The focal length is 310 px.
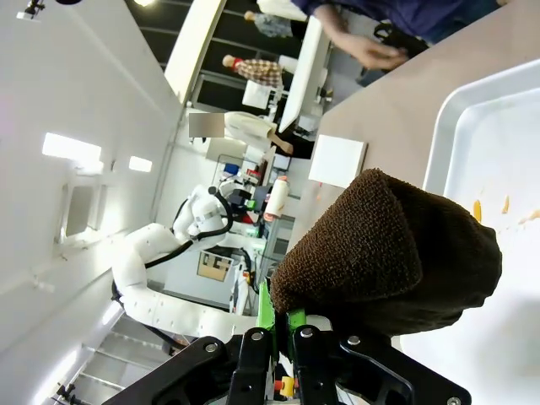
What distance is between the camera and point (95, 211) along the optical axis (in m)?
2.81

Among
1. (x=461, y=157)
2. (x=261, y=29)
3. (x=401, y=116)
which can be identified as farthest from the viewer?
(x=261, y=29)

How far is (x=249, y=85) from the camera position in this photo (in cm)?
429.6

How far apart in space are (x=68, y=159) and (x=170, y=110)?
2541 mm

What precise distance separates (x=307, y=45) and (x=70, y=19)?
1705mm

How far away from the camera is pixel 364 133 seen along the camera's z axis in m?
0.67

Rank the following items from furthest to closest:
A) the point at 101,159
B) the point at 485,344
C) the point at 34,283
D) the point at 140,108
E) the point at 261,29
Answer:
the point at 261,29 → the point at 140,108 → the point at 101,159 → the point at 34,283 → the point at 485,344

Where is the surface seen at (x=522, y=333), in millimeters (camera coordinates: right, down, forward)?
(218, 108, 185)

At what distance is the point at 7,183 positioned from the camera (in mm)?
1474

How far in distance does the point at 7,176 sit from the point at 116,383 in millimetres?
2652

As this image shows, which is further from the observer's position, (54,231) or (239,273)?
(239,273)

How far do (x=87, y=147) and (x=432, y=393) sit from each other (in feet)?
9.68

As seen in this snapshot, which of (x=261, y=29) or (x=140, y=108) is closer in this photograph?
(x=140, y=108)

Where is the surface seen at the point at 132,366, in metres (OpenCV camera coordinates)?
(-1.729, 1.998, 3.271)

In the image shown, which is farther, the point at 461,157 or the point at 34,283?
the point at 34,283

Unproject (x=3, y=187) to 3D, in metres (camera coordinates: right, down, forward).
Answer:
(-1.710, -0.130, 1.447)

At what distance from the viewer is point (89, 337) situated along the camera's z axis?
10.074 feet

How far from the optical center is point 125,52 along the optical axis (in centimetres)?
252.7

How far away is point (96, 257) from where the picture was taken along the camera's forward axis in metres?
3.07

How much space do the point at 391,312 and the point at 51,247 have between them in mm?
2772

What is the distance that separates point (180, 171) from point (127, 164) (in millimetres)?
1739

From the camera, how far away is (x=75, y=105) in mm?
2044

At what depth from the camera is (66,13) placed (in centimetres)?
146.8
